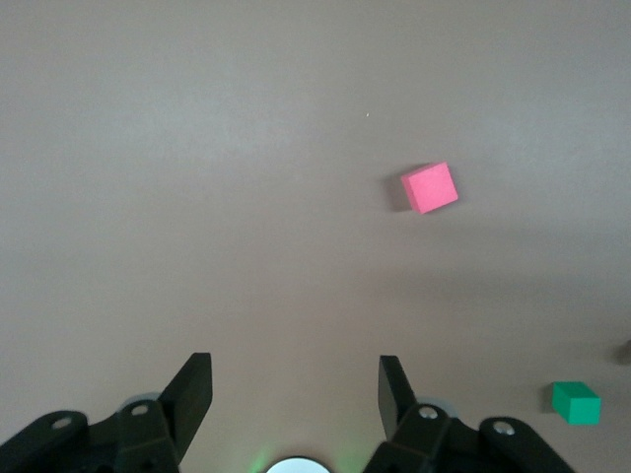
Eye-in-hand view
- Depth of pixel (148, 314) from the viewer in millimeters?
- 682 millimeters, roughly.
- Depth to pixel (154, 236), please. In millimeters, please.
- Roughly 655 millimeters.
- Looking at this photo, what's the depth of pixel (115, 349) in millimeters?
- Approximately 696 millimeters.
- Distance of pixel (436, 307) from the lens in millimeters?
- That's 662 millimeters.
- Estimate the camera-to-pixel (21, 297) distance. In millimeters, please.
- Its depth is about 683 millimeters.
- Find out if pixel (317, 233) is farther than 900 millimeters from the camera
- nope
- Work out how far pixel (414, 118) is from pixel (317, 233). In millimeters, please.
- Somewhere around 241 millimeters.
